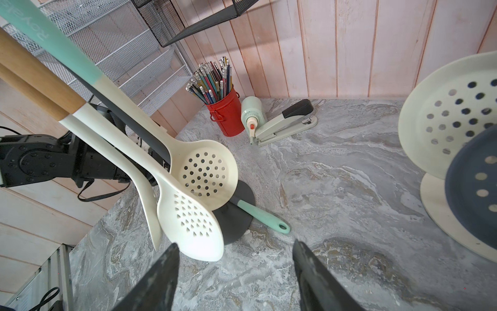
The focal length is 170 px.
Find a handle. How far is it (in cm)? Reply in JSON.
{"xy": [261, 215], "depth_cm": 32.4}
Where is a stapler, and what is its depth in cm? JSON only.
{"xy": [264, 131], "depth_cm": 42.9}
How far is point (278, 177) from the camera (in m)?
0.375
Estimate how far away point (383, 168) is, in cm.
29.5
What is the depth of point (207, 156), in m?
0.269
